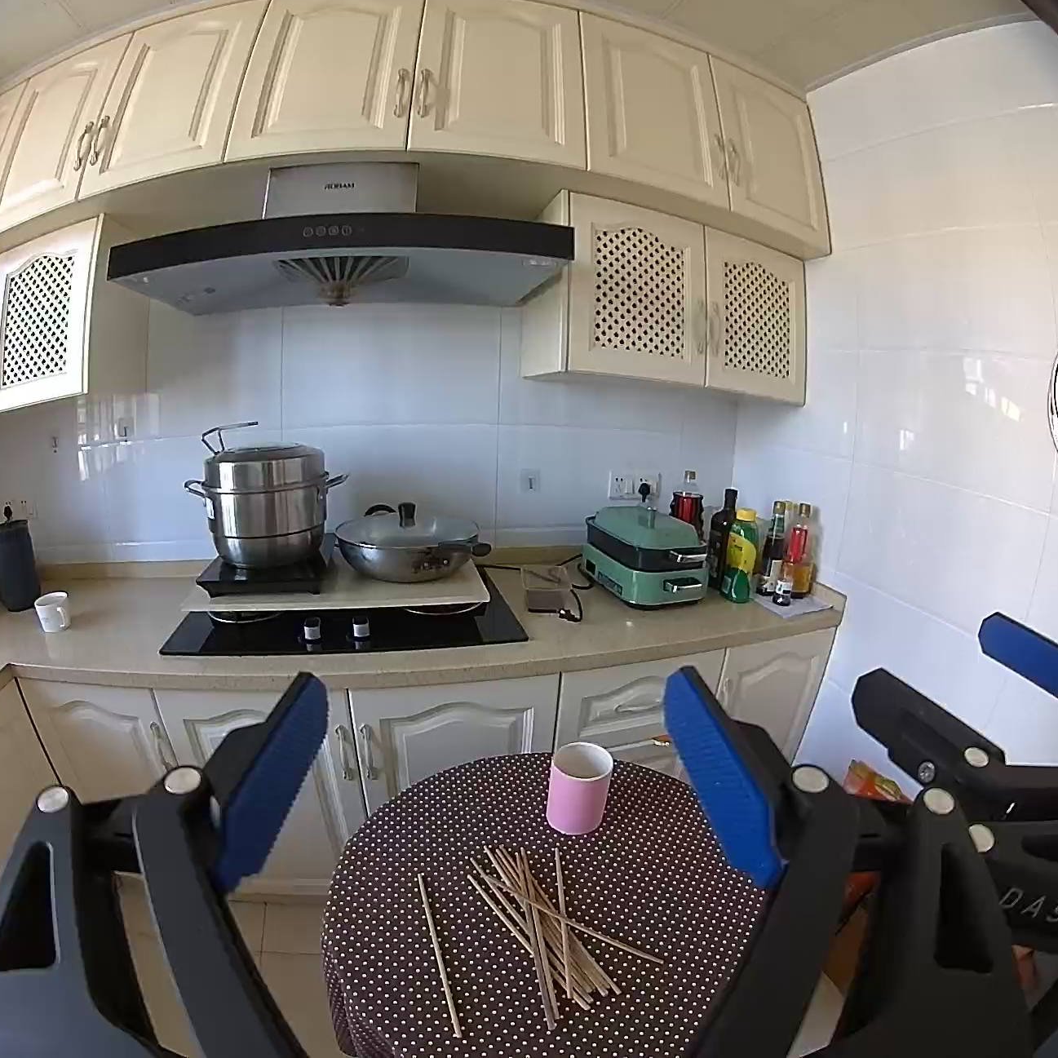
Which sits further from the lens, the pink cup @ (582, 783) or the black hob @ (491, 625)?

black hob

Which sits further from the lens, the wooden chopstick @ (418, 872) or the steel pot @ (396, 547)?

steel pot

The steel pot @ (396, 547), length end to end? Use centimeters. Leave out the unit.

29.3

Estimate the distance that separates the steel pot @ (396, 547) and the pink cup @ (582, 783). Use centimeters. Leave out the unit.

58.9

